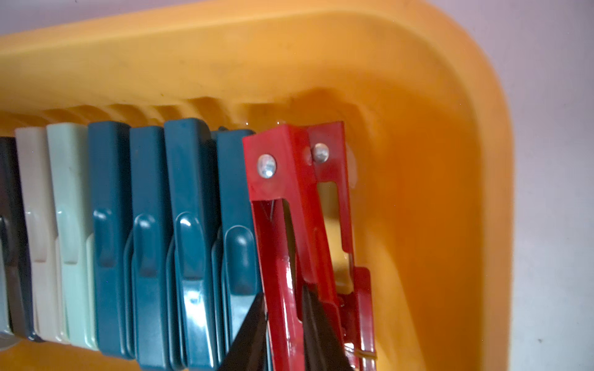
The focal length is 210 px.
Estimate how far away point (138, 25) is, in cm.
7.6
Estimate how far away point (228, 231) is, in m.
0.112
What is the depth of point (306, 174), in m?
0.098
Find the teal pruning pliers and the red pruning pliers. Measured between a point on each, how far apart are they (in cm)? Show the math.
Teal pruning pliers: pixel (236, 199), depth ~ 11.1 cm
Red pruning pliers: pixel (280, 205), depth ~ 10.1 cm
Offset in the image plane ~ 2.4 cm
Depth offset = 11.1 - 10.1 = 1.0 cm
Total distance = sqrt(offset in the image plane**2 + depth offset**2) = sqrt(2.4**2 + 1.0**2) = 2.6 cm
